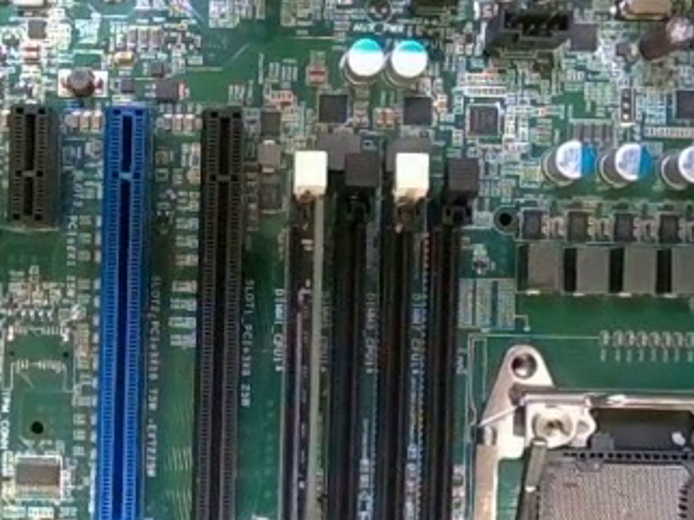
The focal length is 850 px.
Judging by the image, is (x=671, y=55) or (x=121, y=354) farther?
(x=671, y=55)

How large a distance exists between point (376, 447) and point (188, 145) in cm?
7.8

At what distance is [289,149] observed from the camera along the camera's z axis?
0.189 meters

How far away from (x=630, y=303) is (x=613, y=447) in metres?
0.032

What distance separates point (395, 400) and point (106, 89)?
3.67 inches

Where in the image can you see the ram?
(313, 501)

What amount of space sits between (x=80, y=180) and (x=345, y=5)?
0.070 meters

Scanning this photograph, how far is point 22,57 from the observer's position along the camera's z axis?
0.183 m

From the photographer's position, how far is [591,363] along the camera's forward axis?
195 mm

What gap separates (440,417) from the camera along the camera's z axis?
0.188m

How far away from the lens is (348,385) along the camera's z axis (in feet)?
0.609

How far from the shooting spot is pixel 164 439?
182 mm

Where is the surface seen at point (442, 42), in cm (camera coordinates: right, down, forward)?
(2.1, -4.8, 19.5)

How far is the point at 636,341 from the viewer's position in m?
0.196

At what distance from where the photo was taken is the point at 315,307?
0.182 metres

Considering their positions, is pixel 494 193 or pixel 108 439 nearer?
pixel 108 439

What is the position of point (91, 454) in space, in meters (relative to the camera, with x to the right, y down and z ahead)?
(-0.056, 0.043, 0.180)
